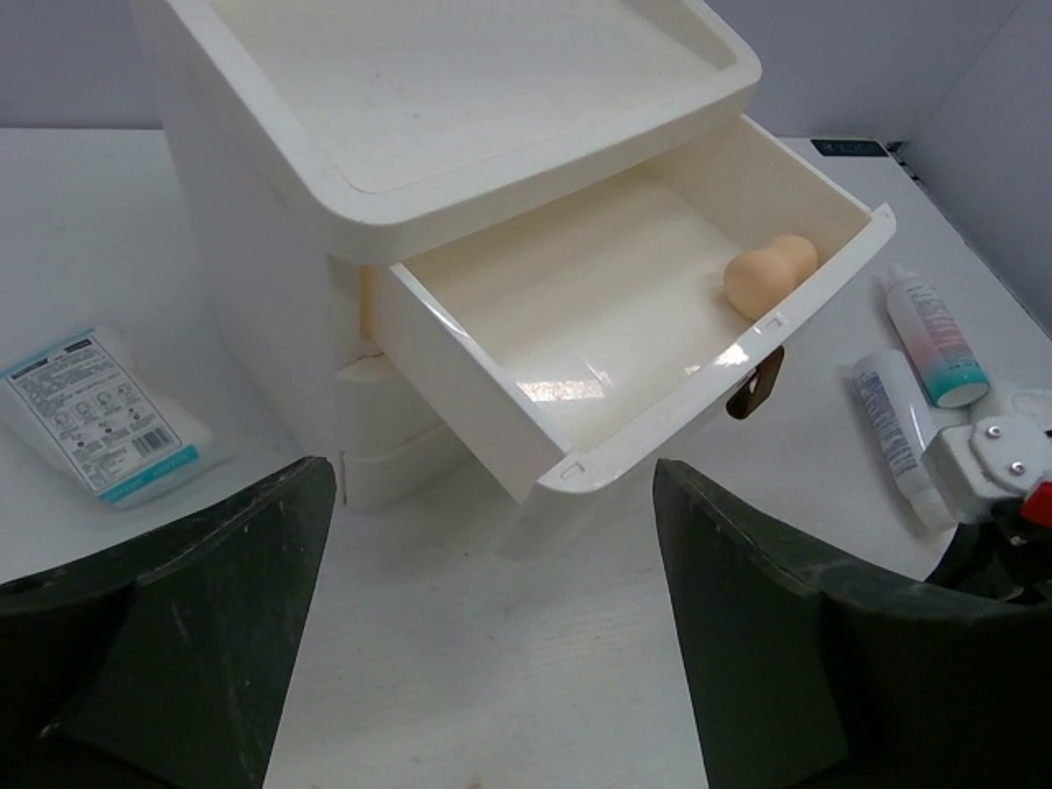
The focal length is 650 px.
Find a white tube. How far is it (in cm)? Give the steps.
Position in the image: (893, 398)
Endpoints: (875, 354), (945, 530)
Apparent span = √((945 - 875)² + (530 - 354)²) = 189 px
Real span ≈ 15.5 cm
Distance = focal length × real span / apparent span = 650 × 15.5 / 189 = 53.3 cm
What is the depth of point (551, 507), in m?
0.221
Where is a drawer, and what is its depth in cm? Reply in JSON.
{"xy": [567, 336], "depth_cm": 33.3}
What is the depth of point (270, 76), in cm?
27.6
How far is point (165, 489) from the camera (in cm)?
39.7
